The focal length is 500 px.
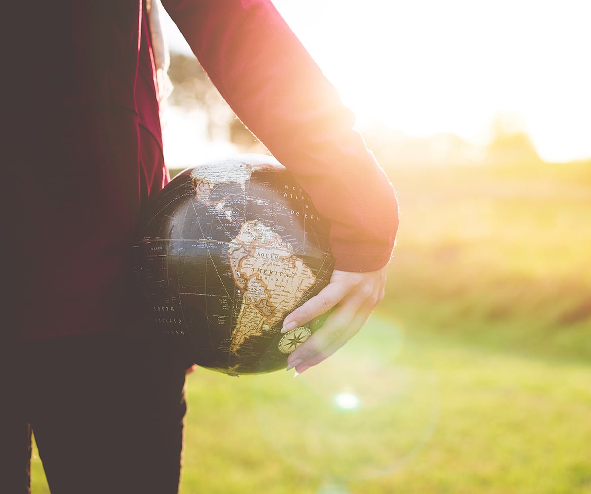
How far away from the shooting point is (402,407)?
632 cm

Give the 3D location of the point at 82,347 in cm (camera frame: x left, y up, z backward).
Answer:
(65, -31, -152)

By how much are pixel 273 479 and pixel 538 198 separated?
56.4 feet

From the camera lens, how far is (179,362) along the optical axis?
1.83 metres

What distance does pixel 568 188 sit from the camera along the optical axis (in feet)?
65.4

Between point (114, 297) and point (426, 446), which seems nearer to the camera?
point (114, 297)

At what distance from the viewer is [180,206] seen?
181cm

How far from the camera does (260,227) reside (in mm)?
1792

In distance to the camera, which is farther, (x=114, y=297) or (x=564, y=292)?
(x=564, y=292)

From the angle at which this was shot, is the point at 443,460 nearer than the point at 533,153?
Yes

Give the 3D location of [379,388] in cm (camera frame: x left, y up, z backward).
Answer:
(-119, -201, -703)

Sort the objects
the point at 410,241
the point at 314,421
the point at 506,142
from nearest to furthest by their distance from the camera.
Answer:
the point at 314,421
the point at 410,241
the point at 506,142

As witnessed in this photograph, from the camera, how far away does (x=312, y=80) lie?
1562mm

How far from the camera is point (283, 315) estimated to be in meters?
1.78

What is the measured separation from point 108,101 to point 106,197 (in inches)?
11.6

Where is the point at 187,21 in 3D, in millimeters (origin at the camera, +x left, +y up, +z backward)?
(341, 712, -1564)

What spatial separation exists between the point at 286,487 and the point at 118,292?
135 inches

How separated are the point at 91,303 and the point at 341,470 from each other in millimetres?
3848

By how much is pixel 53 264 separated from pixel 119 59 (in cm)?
67

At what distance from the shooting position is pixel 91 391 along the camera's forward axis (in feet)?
4.98

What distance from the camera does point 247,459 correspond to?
4.93 m

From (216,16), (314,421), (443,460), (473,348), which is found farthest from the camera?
(473,348)

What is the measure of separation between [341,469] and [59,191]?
4105mm
